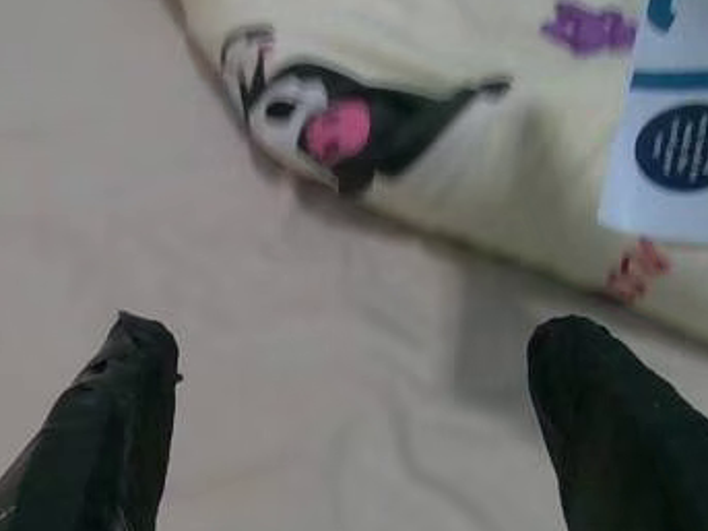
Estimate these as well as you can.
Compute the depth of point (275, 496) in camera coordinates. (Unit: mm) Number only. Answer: 373
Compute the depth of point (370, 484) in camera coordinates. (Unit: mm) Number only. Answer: 386
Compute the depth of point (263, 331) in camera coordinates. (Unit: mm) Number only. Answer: 443
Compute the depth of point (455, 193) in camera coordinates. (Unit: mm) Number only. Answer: 465
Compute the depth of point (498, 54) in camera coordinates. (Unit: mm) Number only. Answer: 592
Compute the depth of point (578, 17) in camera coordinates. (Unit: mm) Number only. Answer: 647
